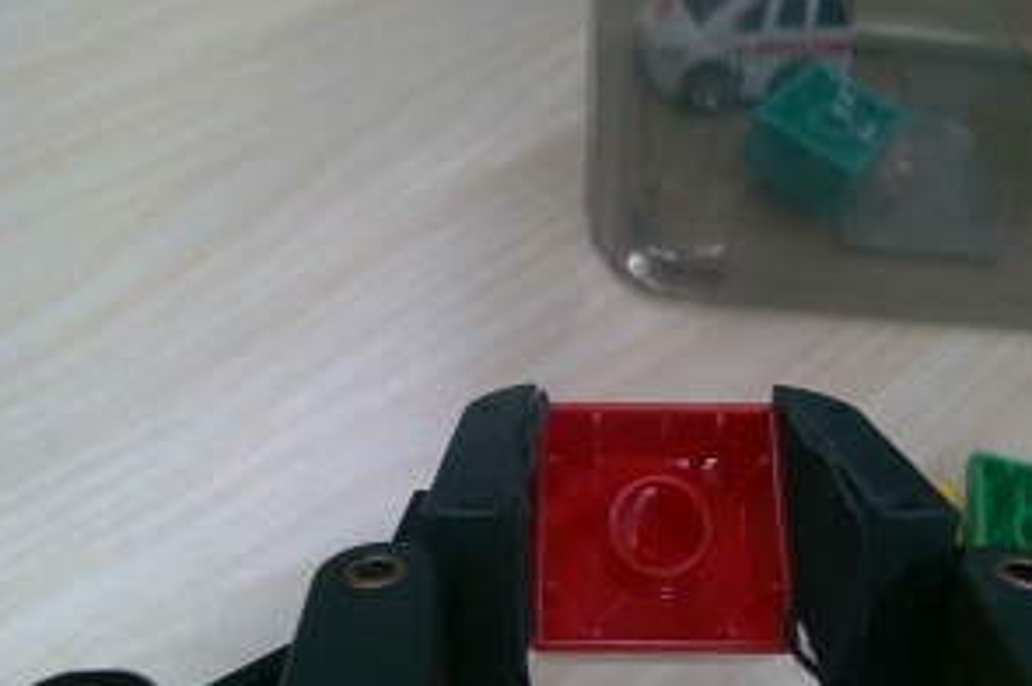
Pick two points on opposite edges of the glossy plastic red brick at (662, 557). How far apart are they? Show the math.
Actual size ≈ 3.4 cm
Opposite edges: (662, 404), (662, 649)
Size in the image = 649 - 404 = 245 px
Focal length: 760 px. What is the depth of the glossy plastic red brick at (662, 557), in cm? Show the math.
Depth = focal length × actual size / size in the image = 760 × 3.4 / 245 = 10.5 cm
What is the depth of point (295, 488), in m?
0.18
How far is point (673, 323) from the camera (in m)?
0.21
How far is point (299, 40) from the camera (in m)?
0.25
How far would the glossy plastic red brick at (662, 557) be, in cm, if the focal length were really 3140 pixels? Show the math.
Depth = focal length × actual size / size in the image = 3140 × 3.4 / 245 = 43.6 cm
